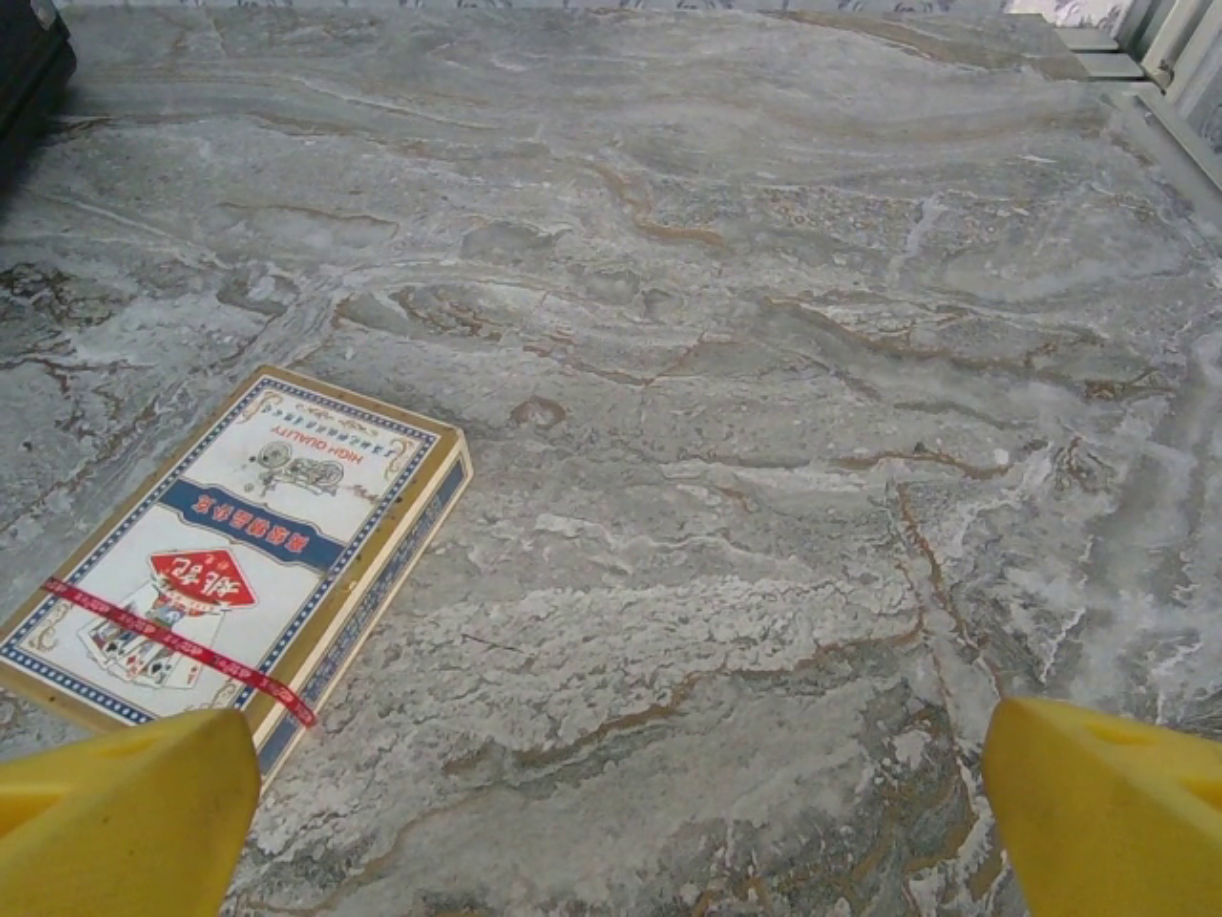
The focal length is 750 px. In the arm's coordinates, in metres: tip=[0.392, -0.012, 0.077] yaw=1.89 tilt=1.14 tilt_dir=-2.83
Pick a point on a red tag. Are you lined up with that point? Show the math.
Red tag: at (58, 587)
Where the gripper would land if lowered vertically: (619, 854)
Gap right in the picture: about -0.114 m
Gap up in the picture: about 0.045 m
Picture right, in the arm's axes = (cos(yaw), sin(yaw)) = (cos(1.89), sin(1.89)) = (-0.314, 0.949)
Picture up, in the arm's axes = (-sin(yaw), cos(yaw)) = (-0.949, -0.314)
Move = gap right * picture right + gap up * picture up = -0.114 * (-0.314, 0.949) + 0.045 * (-0.949, -0.314) = (-0.007, -0.122) m
New position = tip + move = (0.392, -0.012) + (-0.007, -0.122) = (0.385, -0.134) m
Length of the move = sqrt((-0.007)^2 + (-0.122)^2) = 0.122 m
Lined up (within 0.02 m)? 0.122 >= 0.02, so no
